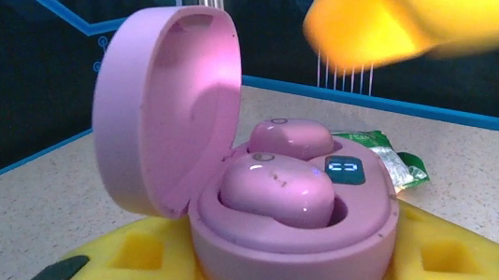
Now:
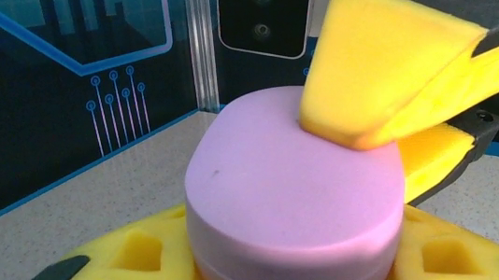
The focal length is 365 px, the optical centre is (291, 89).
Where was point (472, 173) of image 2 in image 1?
[487, 148]
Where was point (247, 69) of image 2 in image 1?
[257, 37]
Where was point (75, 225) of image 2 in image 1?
[80, 183]
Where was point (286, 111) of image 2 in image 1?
moved
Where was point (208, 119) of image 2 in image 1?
hidden
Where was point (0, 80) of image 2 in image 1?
[5, 35]
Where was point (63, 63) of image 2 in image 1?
[69, 20]
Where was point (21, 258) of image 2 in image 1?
[27, 212]
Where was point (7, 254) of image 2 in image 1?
[13, 208]
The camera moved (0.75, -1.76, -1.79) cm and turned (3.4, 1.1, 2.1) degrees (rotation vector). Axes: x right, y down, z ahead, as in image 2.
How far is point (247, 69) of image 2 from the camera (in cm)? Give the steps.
Same point in image 1: (257, 37)
Lens distortion: small
Corrected for the turn = (257, 37) rotated by (-3.4, -1.1, -2.1) degrees = (249, 60)
Parallax in y = 60 - 69 = -9 px, too small to triangulate
Depth ~ 82.0 cm
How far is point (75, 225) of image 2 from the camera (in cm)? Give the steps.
Same point in image 1: (80, 183)
Lens distortion: small
Corrected for the turn = (80, 183) rotated by (-3.4, -1.1, -2.1) degrees = (71, 216)
Parallax in y = 216 - 225 = -9 px, too small to triangulate
Depth ~ 44.7 cm
